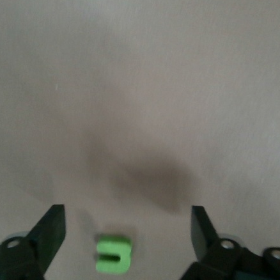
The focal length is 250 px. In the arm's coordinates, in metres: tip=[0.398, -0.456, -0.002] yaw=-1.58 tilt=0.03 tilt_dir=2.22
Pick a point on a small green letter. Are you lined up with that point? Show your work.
Small green letter: at (113, 255)
Spot straight below the gripper: (127, 221)
Offset right in the image: about -0.010 m
Offset up in the image: about -0.024 m
Image right, in the arm's axes = (cos(yaw), sin(yaw)) = (cos(-1.58), sin(-1.58)) = (-0.009, -1.000)
Image up, in the arm's axes = (-sin(yaw), cos(yaw)) = (1.000, -0.009)
Move = offset right * image right + offset up * image up = -0.010 * (-0.009, -1.000) + (-0.024) * (1.000, -0.009) = (-0.024, 0.010) m
New position = tip + move = (0.398, -0.456) + (-0.024, 0.010) = (0.374, -0.446) m
Length of the move = sqrt((-0.024)^2 + 0.010^2) = 0.026 m
Lined up (within 0.02 m)? 0.026 >= 0.02, so no
